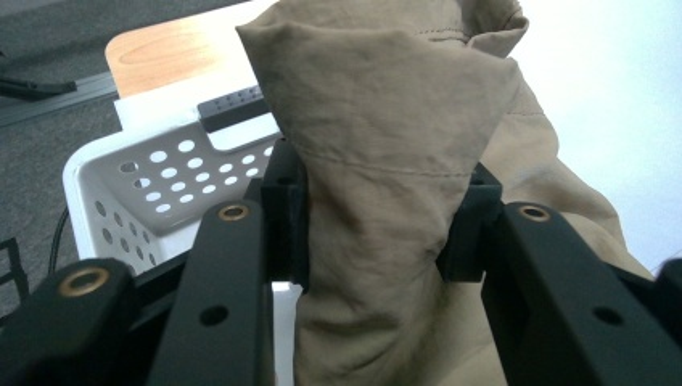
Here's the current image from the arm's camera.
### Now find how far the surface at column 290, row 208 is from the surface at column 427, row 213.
Looks like 1.3 in.

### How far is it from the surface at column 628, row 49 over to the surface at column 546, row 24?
Looks like 3.4 in.

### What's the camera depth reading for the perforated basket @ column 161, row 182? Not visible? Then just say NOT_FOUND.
Maybe 7.7 in.

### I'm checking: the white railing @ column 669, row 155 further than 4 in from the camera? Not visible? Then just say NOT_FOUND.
NOT_FOUND

